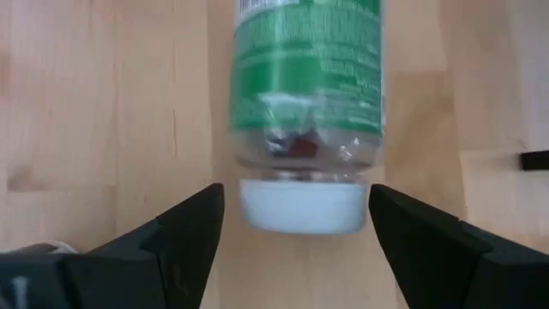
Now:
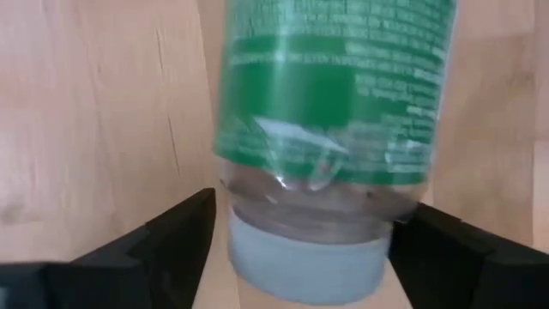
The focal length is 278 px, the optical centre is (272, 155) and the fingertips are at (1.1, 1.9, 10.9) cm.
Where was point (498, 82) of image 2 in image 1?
[428, 105]
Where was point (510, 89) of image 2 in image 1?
[437, 110]
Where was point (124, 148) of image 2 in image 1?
[133, 139]
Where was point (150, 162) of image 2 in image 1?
[154, 151]
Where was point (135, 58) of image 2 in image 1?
[153, 68]
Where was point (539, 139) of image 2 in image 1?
[463, 150]
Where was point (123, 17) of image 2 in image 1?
[149, 37]
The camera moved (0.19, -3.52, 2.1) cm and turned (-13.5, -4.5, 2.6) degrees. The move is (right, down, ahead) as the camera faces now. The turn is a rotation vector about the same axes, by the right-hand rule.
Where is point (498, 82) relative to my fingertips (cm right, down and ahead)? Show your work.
Same point in image 1: (428, 105)
Lens distortion: small
Without the rotation = (428, 105) rotated by (13.5, 4.5, -2.6) degrees = (468, 19)
Shift in y = 19 - 82 = -63 px
Pixels from centre = 19 - 155 = -136 px
Depth = (focal length * move down - pixels from centre * move ahead) / shift = (278 * (-3.52) - (-136) * 2.1) / (-63) = (-978.56 - (-285.6)) / (-63) = -692.96 / (-63) = 11.0 cm
Right of the camera ~ 9.1 cm
Down from the camera ~ -2.9 cm
Offset = (right, down, depth) - fingertips = (9.1, -2.9, 11.0) - (1.1, 1.9, 10.9) = (8.0, -4.8, 0.1) cm
Between the fingers? no
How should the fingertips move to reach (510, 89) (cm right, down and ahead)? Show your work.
Same point in image 1: (437, 110)
Lens distortion: small
Without the rotation = (437, 110) rotated by (13.5, 4.5, -2.6) degrees = (478, 25)
Shift in y = 25 - 89 = -64 px
Pixels from centre = 25 - 155 = -130 px
Depth = (focal length * move down - pixels from centre * move ahead) / shift = (278 * (-3.52) - (-130) * 2.1) / (-64) = (-978.56 - (-273)) / (-64) = -705.56 / (-64) = 11.0 cm
Right of the camera ~ 9.6 cm
Down from the camera ~ -2.6 cm
Offset = (right, down, depth) - fingertips = (9.6, -2.6, 11.0) - (1.1, 1.9, 10.9) = (8.5, -4.5, 0.1) cm
Between the fingers? no
